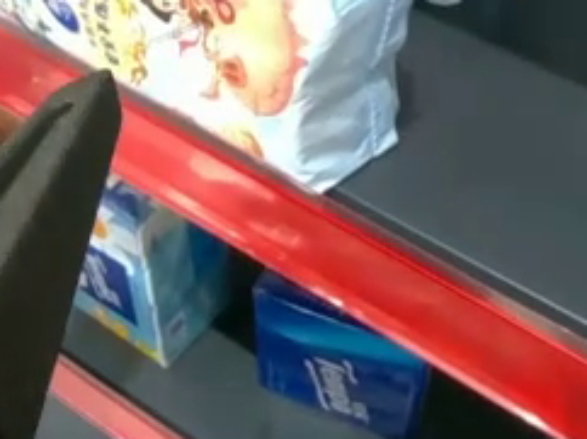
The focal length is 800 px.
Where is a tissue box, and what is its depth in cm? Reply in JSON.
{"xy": [331, 365], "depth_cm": 64.1}
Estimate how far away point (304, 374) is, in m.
0.670
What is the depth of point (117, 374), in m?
0.724
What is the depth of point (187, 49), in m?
0.320
